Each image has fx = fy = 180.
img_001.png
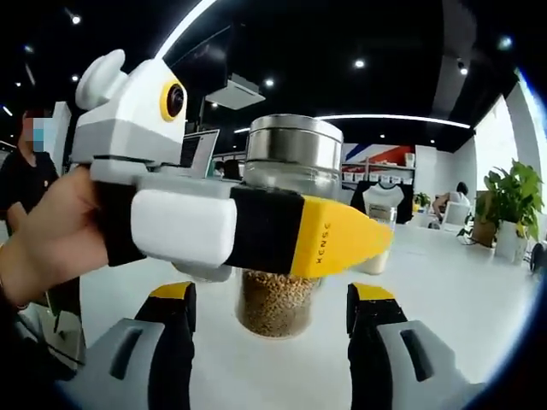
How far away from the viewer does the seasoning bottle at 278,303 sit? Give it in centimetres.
8.3 centimeters
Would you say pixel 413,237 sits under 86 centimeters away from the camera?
Yep
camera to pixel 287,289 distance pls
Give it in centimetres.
8.3 centimeters
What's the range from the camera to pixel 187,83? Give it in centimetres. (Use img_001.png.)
63.3 centimeters
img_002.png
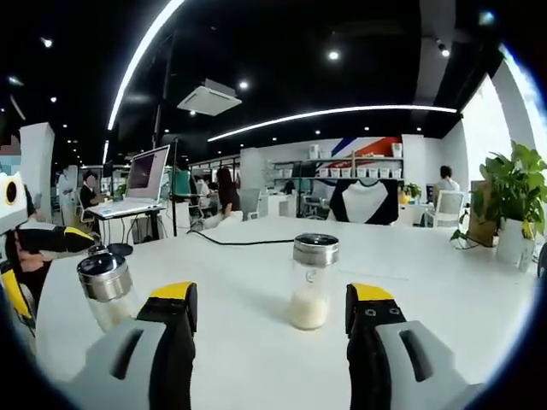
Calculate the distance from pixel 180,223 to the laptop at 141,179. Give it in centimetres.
148.0 centimeters
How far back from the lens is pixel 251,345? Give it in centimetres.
16.5 centimeters
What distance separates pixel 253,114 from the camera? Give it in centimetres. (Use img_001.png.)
451.1 centimeters
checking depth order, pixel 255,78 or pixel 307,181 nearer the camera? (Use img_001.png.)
Pixel 307,181
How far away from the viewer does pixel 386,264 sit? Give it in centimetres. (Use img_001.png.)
30.7 centimeters
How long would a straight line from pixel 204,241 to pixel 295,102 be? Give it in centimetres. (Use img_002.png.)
394.3 centimeters
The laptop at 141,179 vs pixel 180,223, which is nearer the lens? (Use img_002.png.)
The laptop at 141,179
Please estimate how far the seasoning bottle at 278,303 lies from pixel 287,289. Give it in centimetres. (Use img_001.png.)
1.0 centimeters
